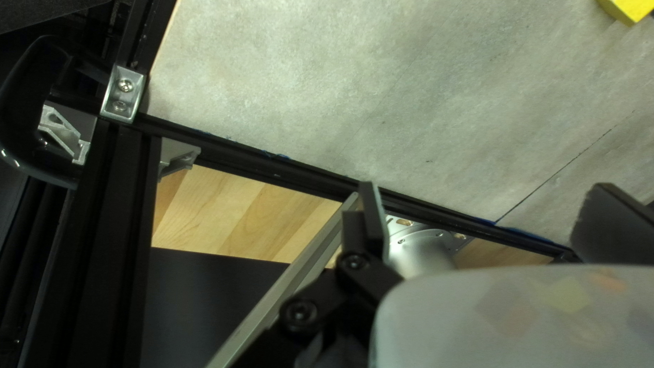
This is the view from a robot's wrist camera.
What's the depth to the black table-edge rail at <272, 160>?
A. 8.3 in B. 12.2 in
B
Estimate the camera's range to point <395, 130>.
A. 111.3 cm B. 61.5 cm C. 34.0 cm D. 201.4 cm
C
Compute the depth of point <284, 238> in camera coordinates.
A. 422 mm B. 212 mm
A
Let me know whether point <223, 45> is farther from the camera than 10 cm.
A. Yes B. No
A
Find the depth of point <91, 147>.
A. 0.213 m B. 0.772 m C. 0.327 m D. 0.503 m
A
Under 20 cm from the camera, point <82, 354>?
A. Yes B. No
A
